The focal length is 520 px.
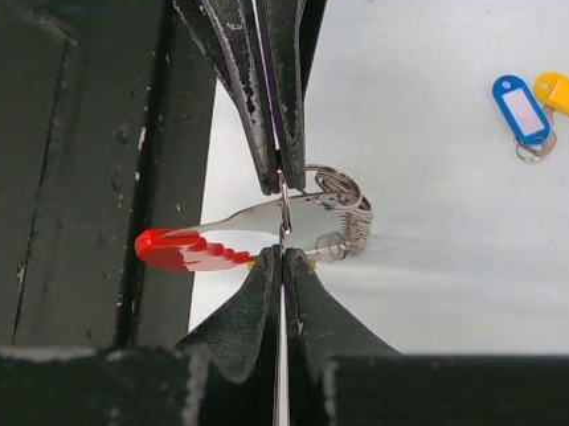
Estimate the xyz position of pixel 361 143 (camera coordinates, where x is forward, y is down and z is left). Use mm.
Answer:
(324, -44, -48)

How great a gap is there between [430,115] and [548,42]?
94mm

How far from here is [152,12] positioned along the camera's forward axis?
34.1 cm

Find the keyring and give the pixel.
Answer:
[287, 213]

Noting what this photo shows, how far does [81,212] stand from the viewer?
1.047 feet

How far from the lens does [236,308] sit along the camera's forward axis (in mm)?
98

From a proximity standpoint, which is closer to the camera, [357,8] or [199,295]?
[199,295]

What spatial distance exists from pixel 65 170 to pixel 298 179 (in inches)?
9.05

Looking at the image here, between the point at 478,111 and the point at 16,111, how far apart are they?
29.5cm

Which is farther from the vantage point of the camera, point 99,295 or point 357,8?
point 357,8

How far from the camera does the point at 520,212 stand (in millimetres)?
313

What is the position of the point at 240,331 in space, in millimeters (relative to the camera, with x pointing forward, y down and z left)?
(87, 20, 7)

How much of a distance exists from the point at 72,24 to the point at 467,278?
301 millimetres

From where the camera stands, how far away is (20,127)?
0.329 m

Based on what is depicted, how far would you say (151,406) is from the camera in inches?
1.29

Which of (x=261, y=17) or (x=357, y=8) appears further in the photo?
(x=357, y=8)

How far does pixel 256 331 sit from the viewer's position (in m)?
0.087

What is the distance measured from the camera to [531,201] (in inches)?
12.35
